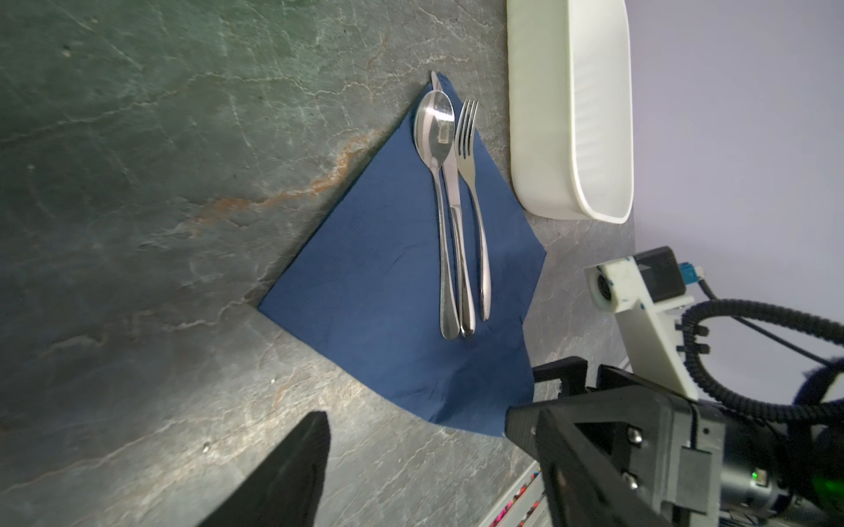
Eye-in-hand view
three-part fingertip move to the spoon at x=436, y=136 = 0 in to the right, 3 in up and 7 in forward
the knife at x=459, y=255 left-right relation to gripper = Right
the fork at x=468, y=175 side relative to gripper (left/right) = Right
